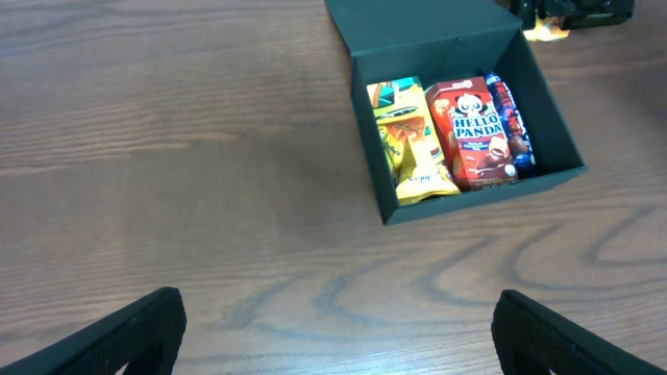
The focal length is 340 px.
Suppose someone pokes the Hello Panda box at (469, 126) so it slides right in the picture; does it go toward the centre or away from the centre of the frame? Return JSON. -> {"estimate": "away from the centre"}
If this image were split down the middle into two tiles, which tile would hold the Hello Panda box at (469, 126), right or left? Return JSON. -> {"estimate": "right"}
